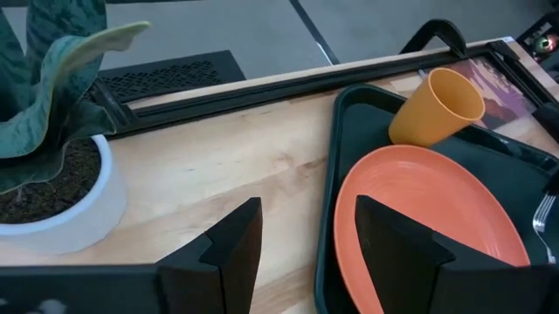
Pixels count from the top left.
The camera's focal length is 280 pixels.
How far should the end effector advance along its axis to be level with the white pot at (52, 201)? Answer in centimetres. 7.1 cm
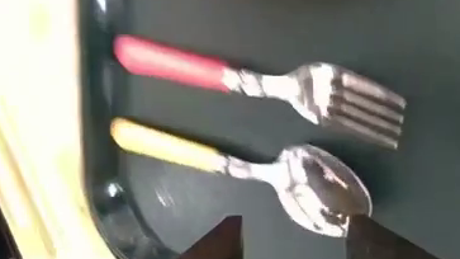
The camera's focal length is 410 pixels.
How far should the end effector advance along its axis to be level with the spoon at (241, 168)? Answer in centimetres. 12.3 cm
